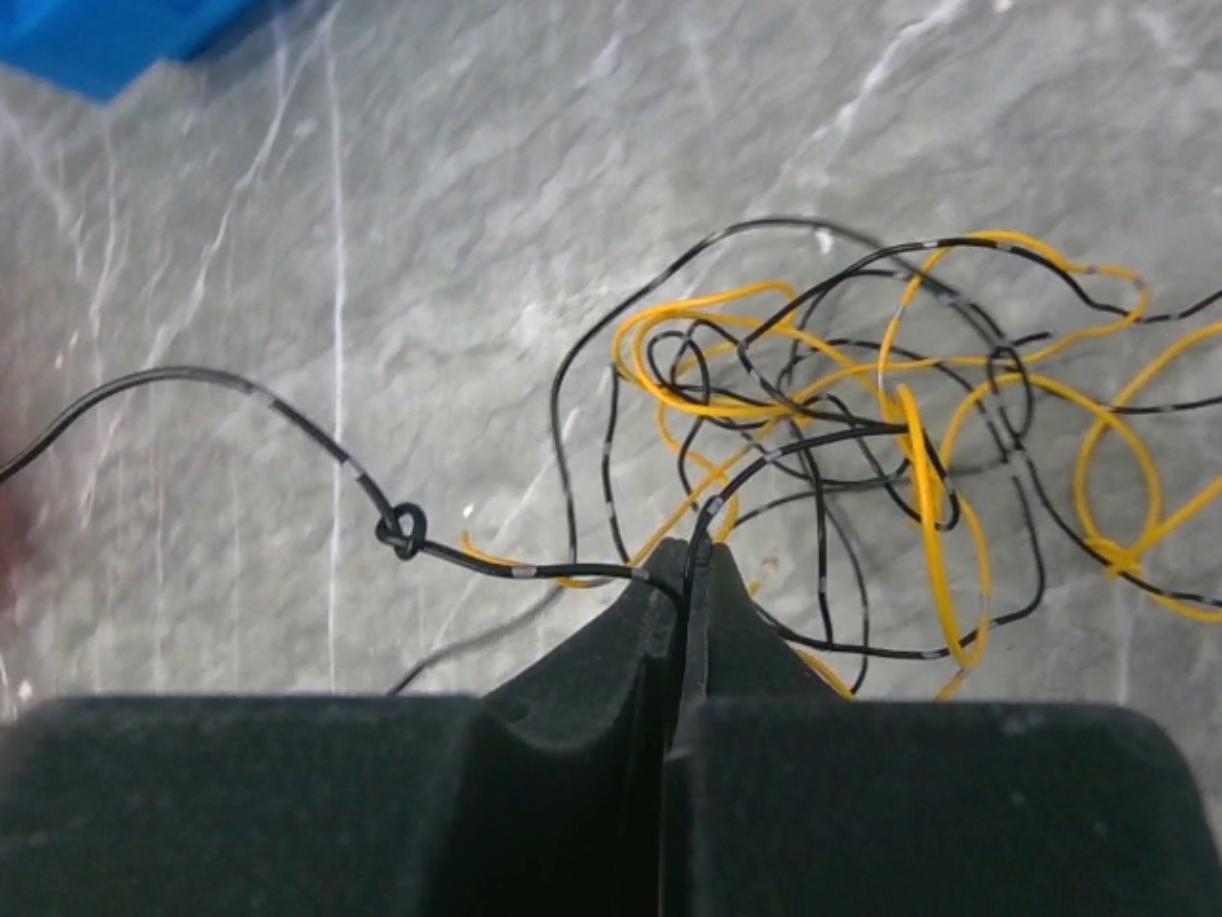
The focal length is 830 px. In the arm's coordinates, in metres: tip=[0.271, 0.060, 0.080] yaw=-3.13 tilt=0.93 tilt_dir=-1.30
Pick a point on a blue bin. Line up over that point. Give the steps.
Blue bin: at (83, 42)
Spot straight below the gripper: (794, 530)
Offset right in the image ≈ -0.198 m
Offset up in the image ≈ 0.138 m
Image right, in the arm's axes = (cos(yaw), sin(yaw)) = (cos(-3.13), sin(-3.13)) = (-1.000, -0.012)
Image up, in the arm's axes = (-sin(yaw), cos(yaw)) = (0.012, -1.000)
Move = offset right × image right + offset up × image up = -0.198 × (-1.000, -0.012) + 0.138 × (0.012, -1.000) = (0.200, -0.136) m
Target = tip + move = (0.271, 0.060) + (0.200, -0.136) = (0.471, -0.076) m
Length of the move = √(0.200² + (-0.136)²) = 0.242 m
Lined up already (within 0.02 m)? 0.242 ≥ 0.02, so no
